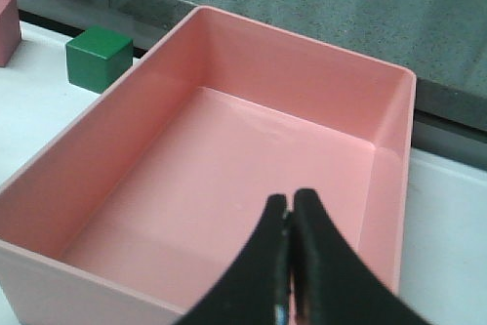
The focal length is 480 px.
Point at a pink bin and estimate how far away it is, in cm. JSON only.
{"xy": [223, 168], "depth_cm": 46.3}
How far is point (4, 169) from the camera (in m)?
0.414
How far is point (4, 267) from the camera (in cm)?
27.3
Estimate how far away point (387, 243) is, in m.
0.335
